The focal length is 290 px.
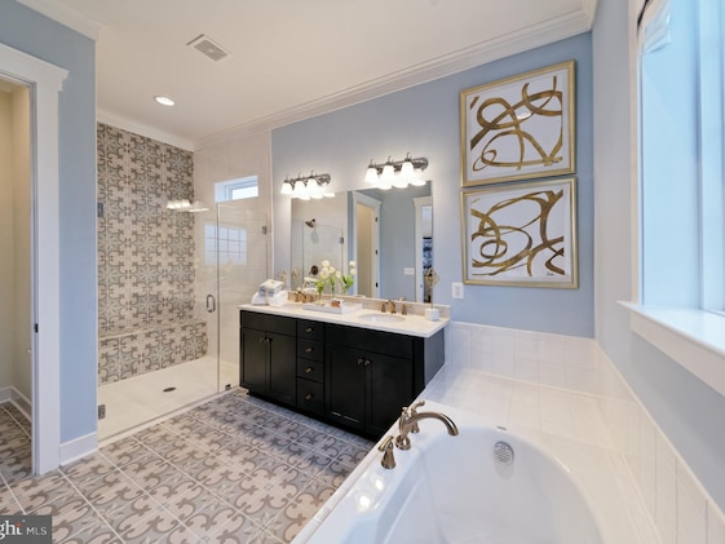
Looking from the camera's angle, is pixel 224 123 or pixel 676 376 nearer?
pixel 676 376

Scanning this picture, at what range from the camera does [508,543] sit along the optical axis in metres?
1.24

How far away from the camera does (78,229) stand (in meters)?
1.95

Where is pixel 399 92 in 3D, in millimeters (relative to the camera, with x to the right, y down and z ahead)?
(322, -1478, 2383)

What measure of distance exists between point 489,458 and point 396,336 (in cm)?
81

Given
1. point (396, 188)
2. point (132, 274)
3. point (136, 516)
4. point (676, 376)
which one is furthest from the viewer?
point (132, 274)

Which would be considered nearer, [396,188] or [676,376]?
[676,376]

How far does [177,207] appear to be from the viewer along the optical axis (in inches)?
150

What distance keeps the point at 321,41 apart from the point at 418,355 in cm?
222

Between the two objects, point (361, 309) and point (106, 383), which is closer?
point (361, 309)

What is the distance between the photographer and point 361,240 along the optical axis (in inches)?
103

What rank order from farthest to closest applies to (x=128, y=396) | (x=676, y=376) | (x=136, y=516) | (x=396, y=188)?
(x=128, y=396)
(x=396, y=188)
(x=136, y=516)
(x=676, y=376)

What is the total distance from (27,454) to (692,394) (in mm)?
3338

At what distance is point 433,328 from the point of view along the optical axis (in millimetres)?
1904

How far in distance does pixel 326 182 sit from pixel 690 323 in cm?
262

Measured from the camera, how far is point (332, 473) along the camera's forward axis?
1772 millimetres

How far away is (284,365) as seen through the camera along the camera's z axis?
2490 millimetres

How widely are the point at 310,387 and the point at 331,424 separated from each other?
324 millimetres

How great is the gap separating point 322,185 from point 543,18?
1994 millimetres

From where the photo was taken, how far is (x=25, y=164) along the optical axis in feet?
7.36

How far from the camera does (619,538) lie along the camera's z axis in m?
0.82

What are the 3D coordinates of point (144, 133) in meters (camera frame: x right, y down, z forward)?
(-2.46, -1.58, 3.46)

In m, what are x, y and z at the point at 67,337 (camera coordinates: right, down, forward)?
(-1.81, 0.41, 1.91)
